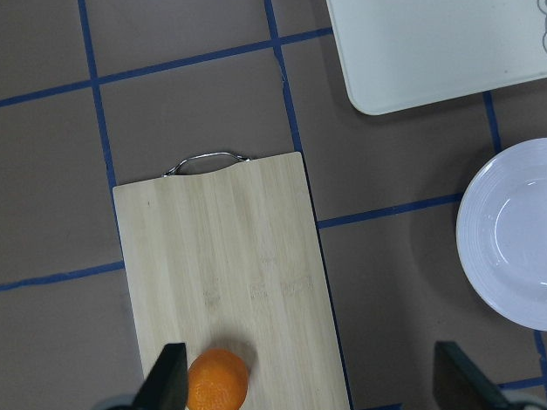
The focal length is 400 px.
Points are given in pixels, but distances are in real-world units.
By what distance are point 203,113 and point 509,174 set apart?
1.221 ft

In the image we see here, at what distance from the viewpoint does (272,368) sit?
1.612 ft

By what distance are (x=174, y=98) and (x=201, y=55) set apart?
2.53 inches

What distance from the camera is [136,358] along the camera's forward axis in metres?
0.51

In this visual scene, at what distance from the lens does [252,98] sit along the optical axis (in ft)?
1.68

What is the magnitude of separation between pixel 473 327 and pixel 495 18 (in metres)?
0.38

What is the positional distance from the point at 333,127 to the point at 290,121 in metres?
0.06

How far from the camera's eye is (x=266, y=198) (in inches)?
19.57

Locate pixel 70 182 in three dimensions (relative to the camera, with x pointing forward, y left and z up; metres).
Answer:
(0.520, 0.260, 0.029)

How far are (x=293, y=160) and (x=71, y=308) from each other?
0.34 metres

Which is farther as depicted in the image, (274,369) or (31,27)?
(31,27)

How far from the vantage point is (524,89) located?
49.5cm

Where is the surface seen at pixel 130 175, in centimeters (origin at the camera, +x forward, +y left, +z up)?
(51.5, 18.2, 3.7)

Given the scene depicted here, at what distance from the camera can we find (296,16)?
51.2cm

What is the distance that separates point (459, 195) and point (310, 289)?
21.6 centimetres

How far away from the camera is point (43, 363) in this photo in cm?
51.6

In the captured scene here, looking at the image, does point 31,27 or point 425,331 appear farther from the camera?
point 31,27

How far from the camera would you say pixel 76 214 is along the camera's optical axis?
518 mm

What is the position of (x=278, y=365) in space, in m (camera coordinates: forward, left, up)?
(0.491, -0.006, -0.196)

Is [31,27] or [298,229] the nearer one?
[298,229]

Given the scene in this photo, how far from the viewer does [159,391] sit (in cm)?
11.5
